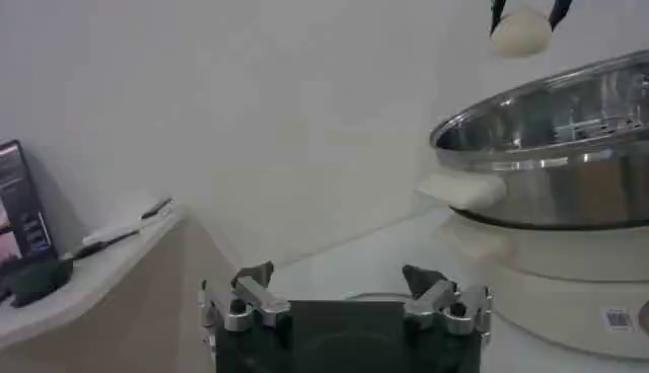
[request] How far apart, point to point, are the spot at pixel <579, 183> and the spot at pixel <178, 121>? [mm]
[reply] 650 millimeters.
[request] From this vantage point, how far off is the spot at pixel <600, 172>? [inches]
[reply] 9.2 inches.
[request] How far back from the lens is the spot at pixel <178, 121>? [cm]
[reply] 66.7 centimeters.
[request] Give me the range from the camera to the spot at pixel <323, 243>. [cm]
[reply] 74.5 centimeters.
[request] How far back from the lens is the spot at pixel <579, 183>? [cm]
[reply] 24.4 centimeters.
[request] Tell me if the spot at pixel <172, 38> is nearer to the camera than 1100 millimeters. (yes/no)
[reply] Yes.
